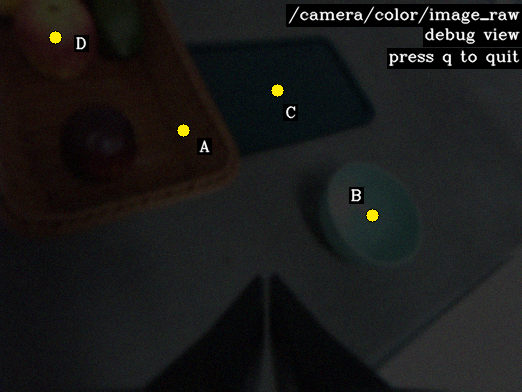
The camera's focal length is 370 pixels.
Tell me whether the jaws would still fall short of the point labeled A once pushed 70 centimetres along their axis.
nope
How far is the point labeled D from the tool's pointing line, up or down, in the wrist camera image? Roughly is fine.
up: 9 centimetres
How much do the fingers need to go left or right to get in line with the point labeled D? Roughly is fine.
left: 19 centimetres
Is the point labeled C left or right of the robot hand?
right
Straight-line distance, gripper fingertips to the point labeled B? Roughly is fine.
~36 centimetres
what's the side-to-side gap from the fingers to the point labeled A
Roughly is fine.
left: 9 centimetres
